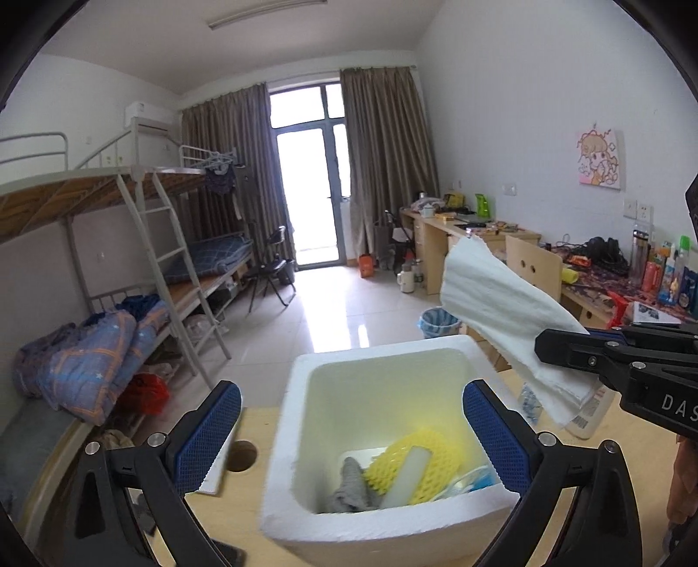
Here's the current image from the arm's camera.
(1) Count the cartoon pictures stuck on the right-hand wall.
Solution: There is one cartoon picture on the wall.
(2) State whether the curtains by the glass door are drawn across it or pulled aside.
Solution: The curtains are pulled aside.
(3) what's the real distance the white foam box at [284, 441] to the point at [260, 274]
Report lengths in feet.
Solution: The estimated distance from the point at [260, 274] to the white foam box at [284, 441] is 8.3 feet.
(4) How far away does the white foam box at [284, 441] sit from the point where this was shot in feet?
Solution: The camera is separated from the white foam box at [284, 441] by 0.5 feet.
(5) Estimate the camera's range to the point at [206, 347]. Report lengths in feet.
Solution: The point at [206, 347] lies at roughly 6.5 feet from the camera.
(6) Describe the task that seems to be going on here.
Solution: A white cloth or tissue is being moved into or out of a white foam box.
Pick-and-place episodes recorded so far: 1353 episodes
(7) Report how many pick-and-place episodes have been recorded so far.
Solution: 1353 episodes
